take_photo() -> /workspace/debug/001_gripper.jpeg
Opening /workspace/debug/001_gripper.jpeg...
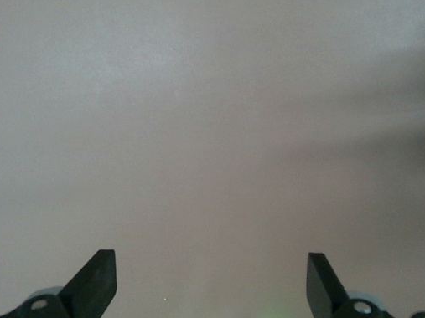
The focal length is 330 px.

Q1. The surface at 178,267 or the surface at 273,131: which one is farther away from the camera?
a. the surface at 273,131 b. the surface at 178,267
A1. b

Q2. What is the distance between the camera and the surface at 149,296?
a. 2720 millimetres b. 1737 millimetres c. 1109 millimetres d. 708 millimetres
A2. d

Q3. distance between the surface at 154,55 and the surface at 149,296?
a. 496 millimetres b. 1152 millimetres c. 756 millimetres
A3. a

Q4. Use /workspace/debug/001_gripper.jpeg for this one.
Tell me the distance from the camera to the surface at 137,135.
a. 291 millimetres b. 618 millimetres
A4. b

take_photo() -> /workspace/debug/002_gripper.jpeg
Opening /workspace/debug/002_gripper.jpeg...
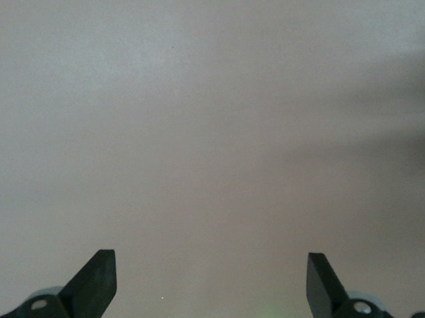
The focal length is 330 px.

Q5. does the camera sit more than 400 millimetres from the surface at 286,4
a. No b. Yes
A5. b

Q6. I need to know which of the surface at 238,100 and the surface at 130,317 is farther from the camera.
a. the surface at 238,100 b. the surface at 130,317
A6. b

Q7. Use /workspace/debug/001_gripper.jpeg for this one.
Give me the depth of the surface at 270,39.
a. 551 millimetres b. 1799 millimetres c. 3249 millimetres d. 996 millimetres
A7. a

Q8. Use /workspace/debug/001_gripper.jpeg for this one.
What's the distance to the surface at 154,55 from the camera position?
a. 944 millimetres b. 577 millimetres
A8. b

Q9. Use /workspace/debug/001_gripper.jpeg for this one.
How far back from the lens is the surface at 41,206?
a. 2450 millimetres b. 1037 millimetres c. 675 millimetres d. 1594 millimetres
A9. c

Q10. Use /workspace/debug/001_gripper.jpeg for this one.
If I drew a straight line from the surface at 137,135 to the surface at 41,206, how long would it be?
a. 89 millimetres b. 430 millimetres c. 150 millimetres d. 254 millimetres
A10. d

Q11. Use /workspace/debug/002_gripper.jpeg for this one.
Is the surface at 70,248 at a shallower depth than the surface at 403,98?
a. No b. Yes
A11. a

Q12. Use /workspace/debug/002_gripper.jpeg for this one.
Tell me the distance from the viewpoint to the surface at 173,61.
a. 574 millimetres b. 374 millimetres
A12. a

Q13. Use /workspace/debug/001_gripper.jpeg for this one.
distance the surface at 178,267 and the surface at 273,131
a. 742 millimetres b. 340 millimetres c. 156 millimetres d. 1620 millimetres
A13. b

